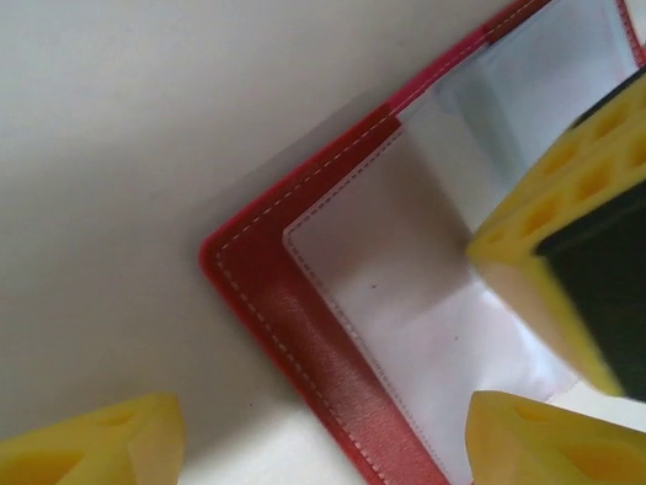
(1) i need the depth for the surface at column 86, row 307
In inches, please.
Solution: Roughly 3.7 in from the viewpoint.
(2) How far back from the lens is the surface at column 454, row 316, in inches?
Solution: Somewhere near 5.4 in.
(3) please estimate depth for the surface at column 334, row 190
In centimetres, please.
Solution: 11.7 cm, roughly.
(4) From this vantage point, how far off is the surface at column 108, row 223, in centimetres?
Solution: Somewhere near 9.6 cm.
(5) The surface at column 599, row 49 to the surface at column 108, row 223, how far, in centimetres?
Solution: Best guess: 16.1 cm.
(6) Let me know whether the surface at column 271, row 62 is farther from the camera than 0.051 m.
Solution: Yep.
